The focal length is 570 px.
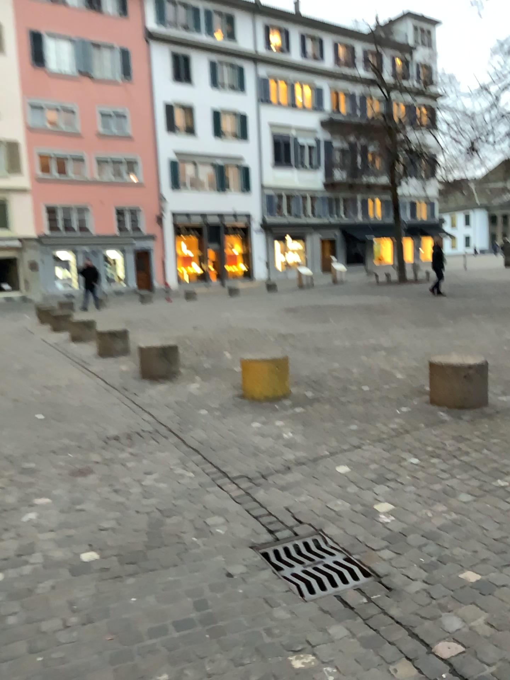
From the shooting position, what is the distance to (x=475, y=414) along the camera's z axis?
4492mm

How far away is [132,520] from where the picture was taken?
303cm

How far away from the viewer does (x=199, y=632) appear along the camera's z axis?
2092 mm

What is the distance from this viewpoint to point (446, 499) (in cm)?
310

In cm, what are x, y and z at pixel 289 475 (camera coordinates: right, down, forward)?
(23, 91, 361)

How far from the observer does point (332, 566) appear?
2.56 m

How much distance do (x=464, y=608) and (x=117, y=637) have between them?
131cm

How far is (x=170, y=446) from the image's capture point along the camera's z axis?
4.28m

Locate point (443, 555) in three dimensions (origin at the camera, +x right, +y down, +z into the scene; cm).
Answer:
(86, 101, 256)

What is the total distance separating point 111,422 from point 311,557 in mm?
2697

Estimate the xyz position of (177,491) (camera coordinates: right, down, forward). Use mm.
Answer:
(-459, 961, 3420)

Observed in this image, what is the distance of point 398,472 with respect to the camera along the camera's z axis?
3.52 m

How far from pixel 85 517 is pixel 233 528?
2.70ft

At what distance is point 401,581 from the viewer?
7.86ft

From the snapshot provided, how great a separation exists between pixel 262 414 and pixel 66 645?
293cm

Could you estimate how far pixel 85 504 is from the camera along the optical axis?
3.24 meters
